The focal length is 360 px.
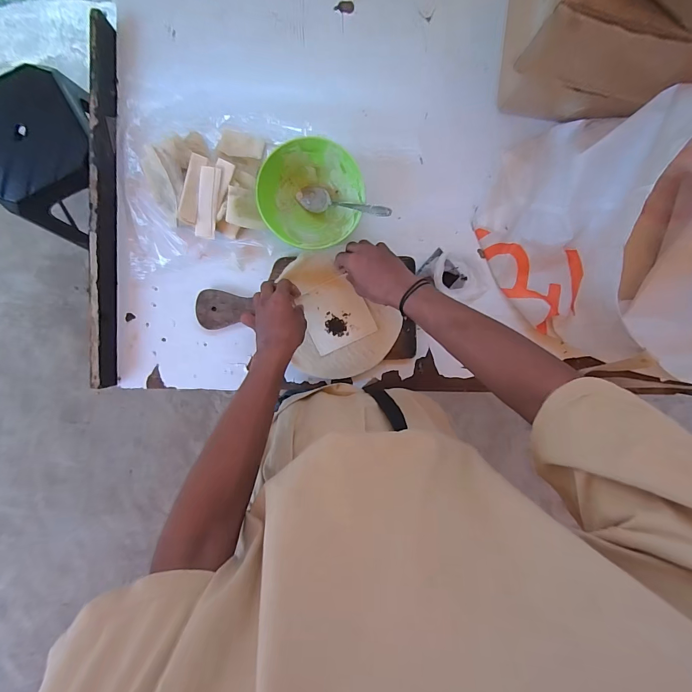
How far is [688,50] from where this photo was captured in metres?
0.41

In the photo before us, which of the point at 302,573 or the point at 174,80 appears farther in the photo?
the point at 174,80

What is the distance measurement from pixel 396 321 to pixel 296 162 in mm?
278

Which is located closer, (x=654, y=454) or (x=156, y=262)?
(x=654, y=454)

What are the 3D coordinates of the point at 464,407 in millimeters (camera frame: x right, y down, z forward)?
(432, 225, 1317)

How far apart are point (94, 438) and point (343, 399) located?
50.52 inches

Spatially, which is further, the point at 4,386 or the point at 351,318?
the point at 4,386

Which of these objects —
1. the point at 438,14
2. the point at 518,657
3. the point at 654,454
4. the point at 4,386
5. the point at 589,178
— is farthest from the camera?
the point at 4,386

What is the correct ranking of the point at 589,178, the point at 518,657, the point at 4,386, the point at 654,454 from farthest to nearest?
1. the point at 4,386
2. the point at 589,178
3. the point at 654,454
4. the point at 518,657

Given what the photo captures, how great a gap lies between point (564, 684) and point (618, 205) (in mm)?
593

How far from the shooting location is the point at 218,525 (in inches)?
12.98

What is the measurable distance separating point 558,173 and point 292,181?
0.40m

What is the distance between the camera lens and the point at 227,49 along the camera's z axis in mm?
553

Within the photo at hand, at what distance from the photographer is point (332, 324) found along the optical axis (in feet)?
1.90

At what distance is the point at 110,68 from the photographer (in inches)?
21.20

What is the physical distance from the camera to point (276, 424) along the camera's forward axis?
489 millimetres

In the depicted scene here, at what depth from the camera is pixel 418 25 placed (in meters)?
0.57

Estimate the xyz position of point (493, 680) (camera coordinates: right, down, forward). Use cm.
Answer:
(6.9, 15.6, 16.8)

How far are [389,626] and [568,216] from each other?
57.2 cm

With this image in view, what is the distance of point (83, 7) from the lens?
1232mm

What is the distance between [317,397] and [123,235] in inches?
15.90

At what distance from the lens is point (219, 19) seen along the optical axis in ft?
1.80

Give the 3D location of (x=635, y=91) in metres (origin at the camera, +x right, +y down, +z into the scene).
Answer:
(0.379, -0.332, 0.472)
